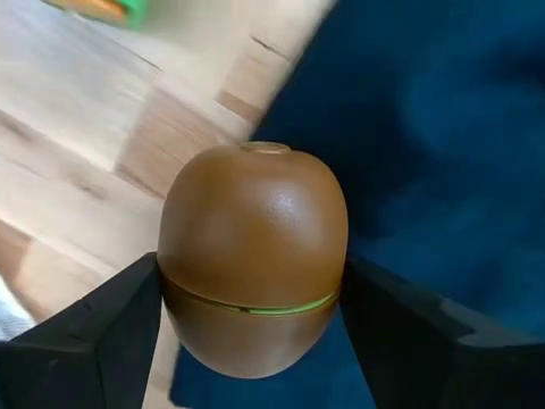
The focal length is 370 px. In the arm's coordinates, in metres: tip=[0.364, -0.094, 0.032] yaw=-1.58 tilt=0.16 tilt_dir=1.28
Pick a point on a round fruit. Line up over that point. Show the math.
Round fruit: pixel (253, 274)
Going straight down, the gripper lands at: (254, 268)
Gap right in the image ~ 0.001 m
Gap up in the image ~ 0.011 m
Image right, in the arm's axes = (cos(yaw), sin(yaw)) = (cos(-1.58), sin(-1.58)) = (-0.009, -1.000)
Image up, in the arm's axes = (-sin(yaw), cos(yaw)) = (1.000, -0.009)
Move = gap right * image right + gap up * image up = 0.001 * (-0.009, -1.000) + 0.011 * (1.000, -0.009) = (0.011, -0.001) m
Goal = tip + move = (0.364, -0.094) + (0.011, -0.001) = (0.375, -0.095) m
Length of the move = sqrt(0.011**2 + (-0.001)**2) = 0.011 m
Already lined up (within 0.02 m)? 0.011 < 0.02, so yes
